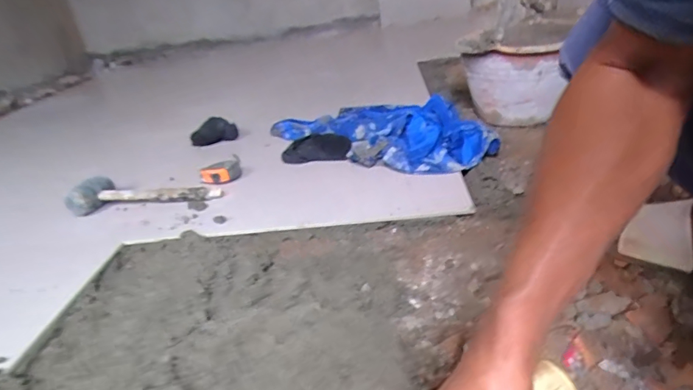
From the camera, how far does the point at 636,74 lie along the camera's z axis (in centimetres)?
27.8

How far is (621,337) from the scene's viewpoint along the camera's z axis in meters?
0.49

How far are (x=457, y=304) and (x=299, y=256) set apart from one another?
27.0 centimetres

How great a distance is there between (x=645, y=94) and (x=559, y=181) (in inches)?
2.85

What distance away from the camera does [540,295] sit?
287 millimetres

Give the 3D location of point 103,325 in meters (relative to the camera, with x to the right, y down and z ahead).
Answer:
(-0.323, 0.174, 0.595)

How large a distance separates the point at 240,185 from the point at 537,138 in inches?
25.40

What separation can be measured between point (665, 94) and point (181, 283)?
616 mm

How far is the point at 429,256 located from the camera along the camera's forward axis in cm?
65.5

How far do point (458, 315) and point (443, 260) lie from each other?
0.11 metres

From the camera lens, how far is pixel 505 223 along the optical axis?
2.254ft

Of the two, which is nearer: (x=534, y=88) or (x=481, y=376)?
(x=481, y=376)

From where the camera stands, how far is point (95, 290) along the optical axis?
0.68 metres

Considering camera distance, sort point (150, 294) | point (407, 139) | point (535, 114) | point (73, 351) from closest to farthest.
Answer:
point (73, 351), point (150, 294), point (407, 139), point (535, 114)

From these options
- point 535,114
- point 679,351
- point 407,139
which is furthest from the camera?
point 535,114

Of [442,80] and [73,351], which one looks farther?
[442,80]

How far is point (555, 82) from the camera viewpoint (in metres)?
0.95

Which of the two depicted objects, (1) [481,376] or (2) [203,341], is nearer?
(1) [481,376]

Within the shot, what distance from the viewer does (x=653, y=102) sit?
27.9cm

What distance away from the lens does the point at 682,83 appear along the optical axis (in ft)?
0.90

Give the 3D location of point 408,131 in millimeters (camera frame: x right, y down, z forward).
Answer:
(124, -126, 886)

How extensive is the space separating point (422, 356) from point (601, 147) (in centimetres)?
31.0

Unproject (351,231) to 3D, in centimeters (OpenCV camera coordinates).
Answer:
(0.8, 6.0, 73.7)
